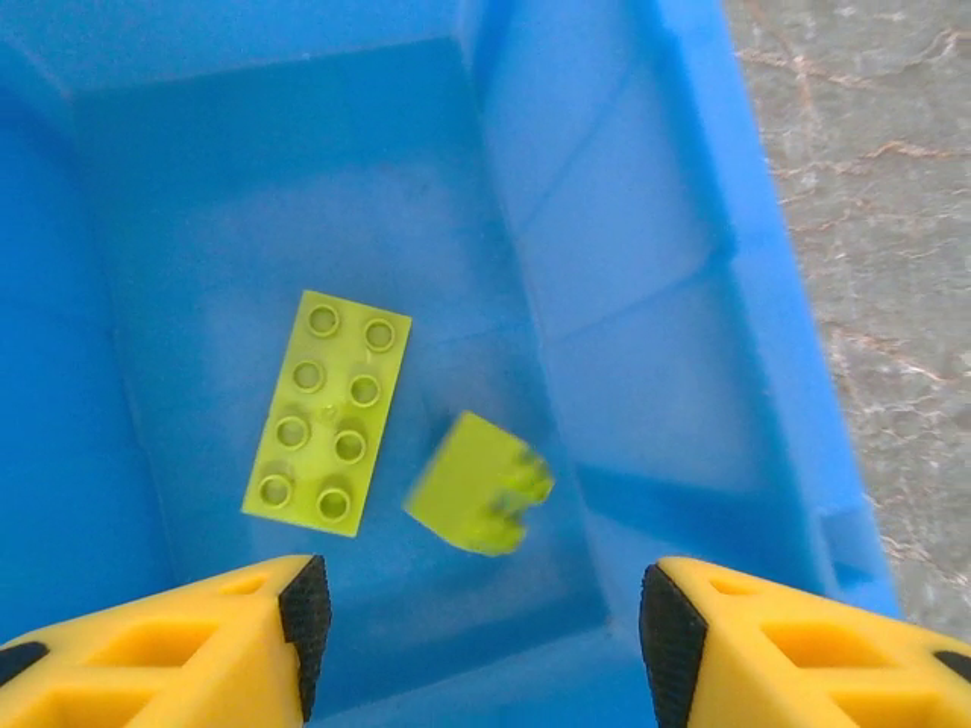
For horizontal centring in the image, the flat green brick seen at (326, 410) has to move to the right.
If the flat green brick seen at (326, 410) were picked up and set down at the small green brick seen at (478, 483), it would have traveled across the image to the right.
